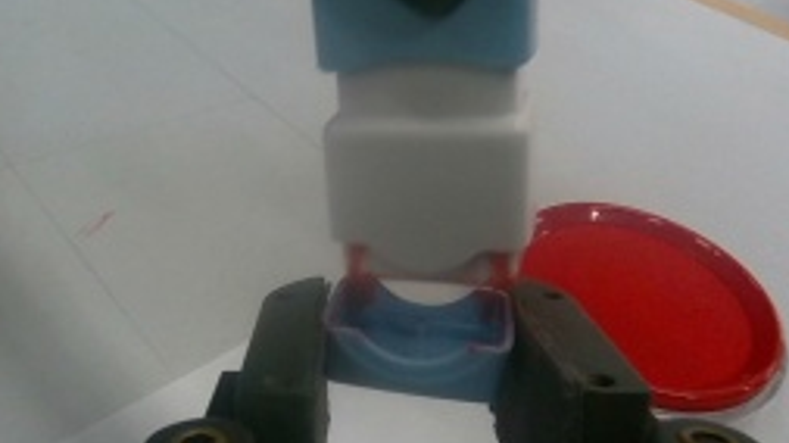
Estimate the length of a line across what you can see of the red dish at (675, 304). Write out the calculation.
True size: about 7.2 cm
Edges: (569, 207), (756, 395)
Apparent size = sqrt((756 - 569)^2 + (395 - 207)^2) = 265 px
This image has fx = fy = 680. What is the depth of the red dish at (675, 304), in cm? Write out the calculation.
Distance = focal length * true size / apparent size = 680 * 7.2 / 265 = 18.5 cm
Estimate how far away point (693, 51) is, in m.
0.343
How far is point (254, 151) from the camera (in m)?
0.232
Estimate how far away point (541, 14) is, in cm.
35.1
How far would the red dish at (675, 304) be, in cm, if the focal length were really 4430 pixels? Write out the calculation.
Distance = focal length * true size / apparent size = 4430 * 7.2 / 265 = 120.4 cm
